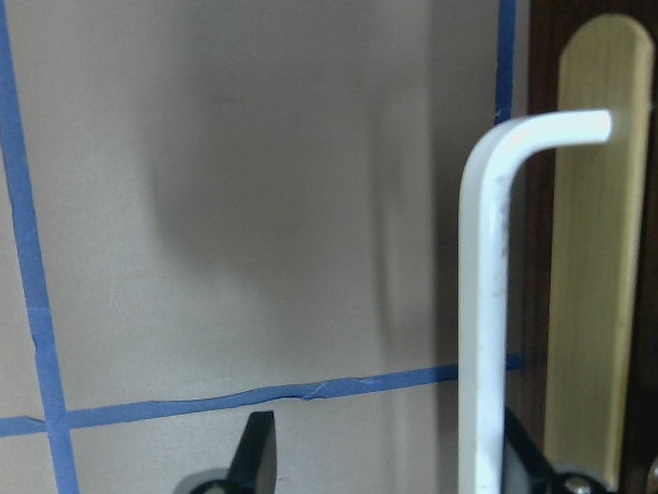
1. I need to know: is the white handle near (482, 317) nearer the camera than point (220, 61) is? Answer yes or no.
Yes
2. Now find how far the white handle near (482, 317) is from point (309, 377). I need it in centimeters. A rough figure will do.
Roughly 16 cm.
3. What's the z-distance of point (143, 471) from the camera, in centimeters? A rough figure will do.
Estimated at 27 cm.
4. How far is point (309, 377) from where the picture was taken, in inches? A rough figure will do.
The camera is 11 in from point (309, 377).
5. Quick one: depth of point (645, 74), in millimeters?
Maybe 139 mm.
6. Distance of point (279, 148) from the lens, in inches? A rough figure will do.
Somewhere near 10 in.
